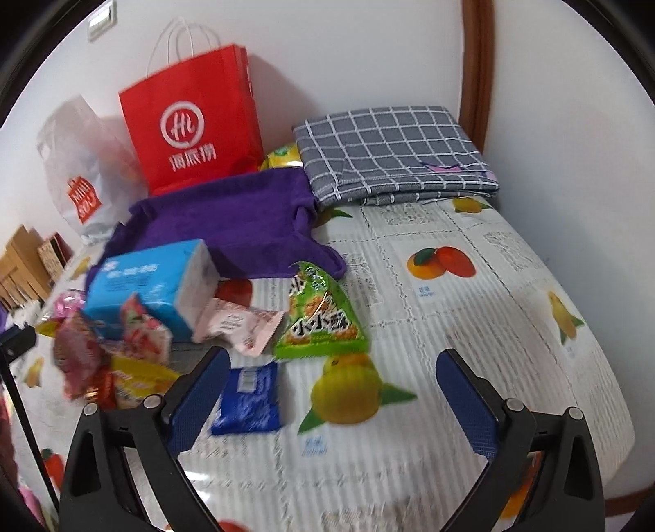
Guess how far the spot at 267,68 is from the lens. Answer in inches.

13.6 in

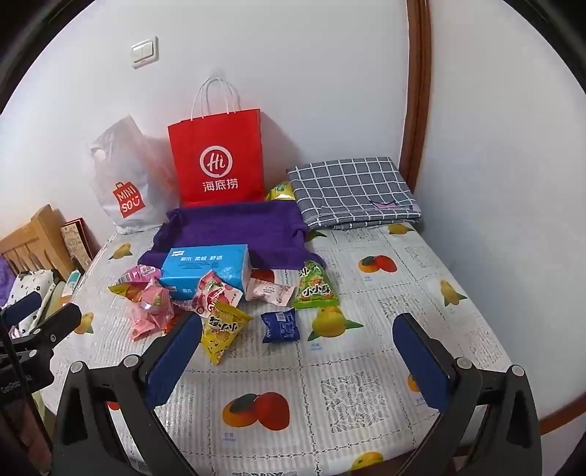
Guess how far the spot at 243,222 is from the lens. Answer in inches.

21.7 in

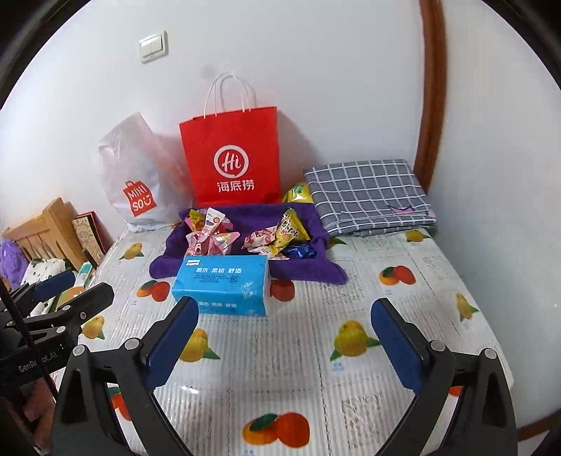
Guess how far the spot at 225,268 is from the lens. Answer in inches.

13.3 in

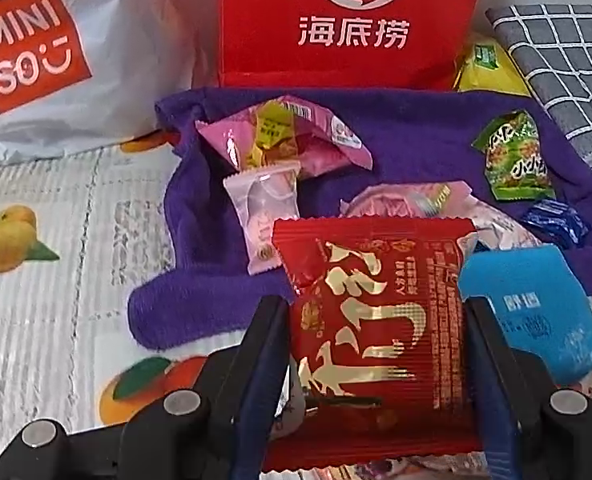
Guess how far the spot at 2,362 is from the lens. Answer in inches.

10.3 in

